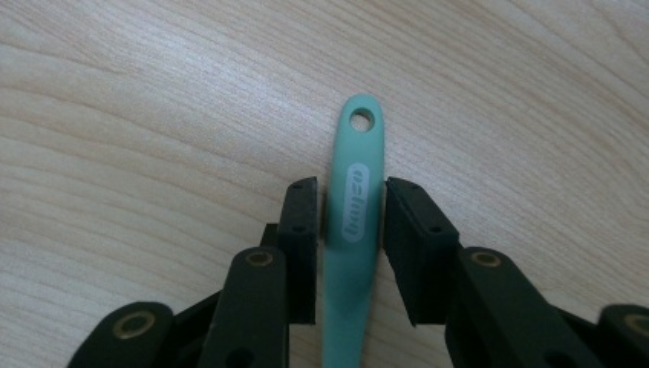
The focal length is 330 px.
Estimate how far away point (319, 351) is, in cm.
10.1
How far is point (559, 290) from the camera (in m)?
0.115
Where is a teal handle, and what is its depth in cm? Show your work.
Location: (357, 167)
Opposite edges: (328, 230), (377, 233)
Size in pixels = √((377 - 328)² + (233 - 230)²) = 49 px
Actual size ≈ 1.3 cm
Distance from the camera = focal length · actual size / size in pixels = 330 · 1.3 / 49 = 8.8 cm
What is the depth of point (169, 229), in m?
0.112
